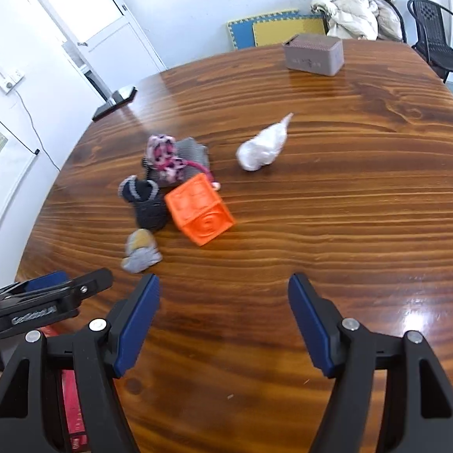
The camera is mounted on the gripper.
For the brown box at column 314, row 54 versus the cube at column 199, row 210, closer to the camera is the cube.
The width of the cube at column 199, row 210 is 5 cm.
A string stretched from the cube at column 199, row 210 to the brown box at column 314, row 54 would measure 34 cm.
